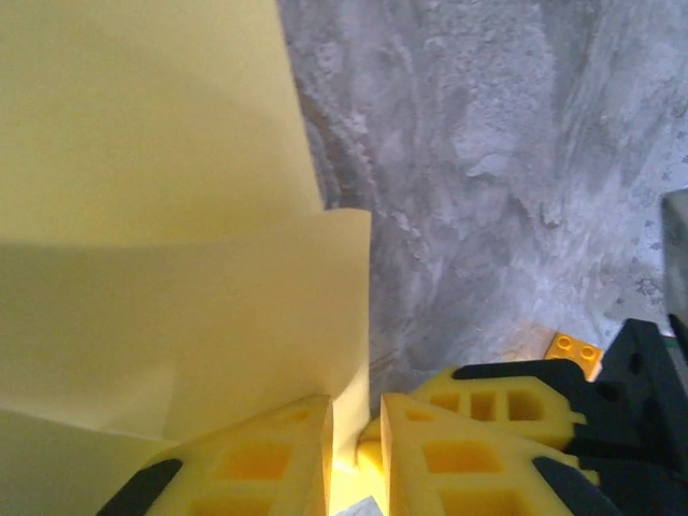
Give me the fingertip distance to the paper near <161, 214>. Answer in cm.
Approximately 6 centimetres.
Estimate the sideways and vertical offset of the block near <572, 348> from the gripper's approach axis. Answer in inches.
You'd move 6 inches right and 5 inches down.
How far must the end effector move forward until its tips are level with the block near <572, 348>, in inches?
7 inches along the approach axis.
